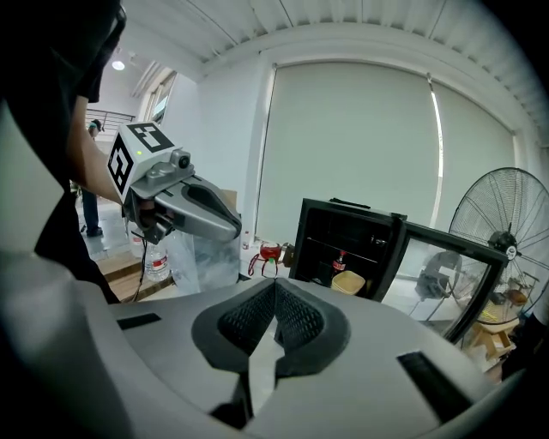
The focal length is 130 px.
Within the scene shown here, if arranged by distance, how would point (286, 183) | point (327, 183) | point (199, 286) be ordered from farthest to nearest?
point (286, 183), point (327, 183), point (199, 286)

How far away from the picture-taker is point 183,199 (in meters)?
0.140

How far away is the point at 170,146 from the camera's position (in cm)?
14.0

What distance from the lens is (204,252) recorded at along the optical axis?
0.893 m

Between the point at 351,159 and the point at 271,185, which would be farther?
the point at 271,185

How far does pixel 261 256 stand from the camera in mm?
1278

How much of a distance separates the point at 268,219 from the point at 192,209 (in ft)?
4.170

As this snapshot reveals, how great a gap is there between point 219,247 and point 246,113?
1.287 metres

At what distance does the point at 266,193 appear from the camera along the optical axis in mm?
1366

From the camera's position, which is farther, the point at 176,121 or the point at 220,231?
the point at 176,121

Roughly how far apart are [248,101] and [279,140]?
1.693 ft

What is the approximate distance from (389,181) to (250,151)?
50.58 inches

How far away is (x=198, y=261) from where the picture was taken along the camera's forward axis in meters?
0.850

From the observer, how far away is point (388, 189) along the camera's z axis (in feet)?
3.004

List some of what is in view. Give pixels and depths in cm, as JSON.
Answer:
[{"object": "red-capped bottle", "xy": [340, 261], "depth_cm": 59.8}, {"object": "yellow container", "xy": [347, 282], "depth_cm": 57.5}]

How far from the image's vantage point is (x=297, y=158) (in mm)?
1172

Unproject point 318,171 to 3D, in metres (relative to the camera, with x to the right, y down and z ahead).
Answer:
(0.393, -0.422, 1.113)

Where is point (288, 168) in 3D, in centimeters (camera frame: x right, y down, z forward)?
(12.9, -47.9, 122.3)
